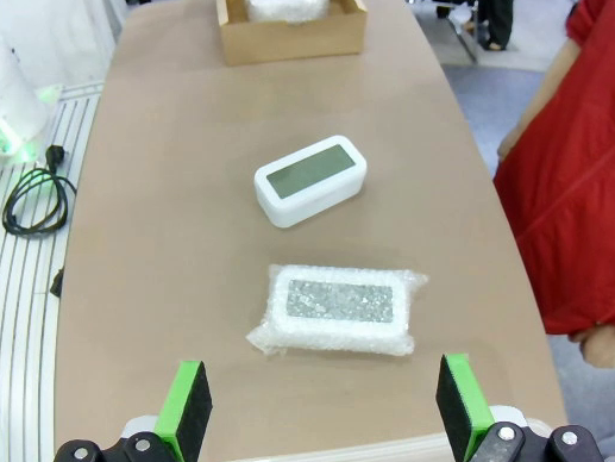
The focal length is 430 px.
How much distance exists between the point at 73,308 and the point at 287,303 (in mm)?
275

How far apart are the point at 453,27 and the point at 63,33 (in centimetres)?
211.3

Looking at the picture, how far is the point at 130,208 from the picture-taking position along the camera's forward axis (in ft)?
1.817

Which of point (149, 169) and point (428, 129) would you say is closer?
point (149, 169)

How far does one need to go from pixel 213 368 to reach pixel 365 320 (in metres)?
0.173

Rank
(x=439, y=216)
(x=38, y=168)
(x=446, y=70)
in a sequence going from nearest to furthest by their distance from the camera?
(x=439, y=216) < (x=38, y=168) < (x=446, y=70)

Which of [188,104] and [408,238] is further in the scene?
[188,104]

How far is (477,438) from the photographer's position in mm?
93

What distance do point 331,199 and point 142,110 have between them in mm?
352

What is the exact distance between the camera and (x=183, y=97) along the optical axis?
0.665 m

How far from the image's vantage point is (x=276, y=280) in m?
0.454

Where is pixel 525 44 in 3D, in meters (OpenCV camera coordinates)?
(1.354, -1.181, 2.314)

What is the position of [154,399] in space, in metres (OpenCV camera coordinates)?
(-0.169, 0.182, 0.430)

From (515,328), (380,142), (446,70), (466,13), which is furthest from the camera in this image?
(466,13)

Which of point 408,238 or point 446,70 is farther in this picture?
point 446,70

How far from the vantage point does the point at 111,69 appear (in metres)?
0.709

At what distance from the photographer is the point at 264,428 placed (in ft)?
1.374

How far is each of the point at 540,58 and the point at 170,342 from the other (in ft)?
8.744

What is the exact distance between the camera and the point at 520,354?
46.0cm

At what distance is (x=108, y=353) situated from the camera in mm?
454

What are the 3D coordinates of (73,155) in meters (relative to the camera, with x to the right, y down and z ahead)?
(-0.468, -0.154, 0.773)

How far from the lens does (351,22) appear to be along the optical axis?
0.661 m

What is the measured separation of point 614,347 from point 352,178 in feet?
1.626
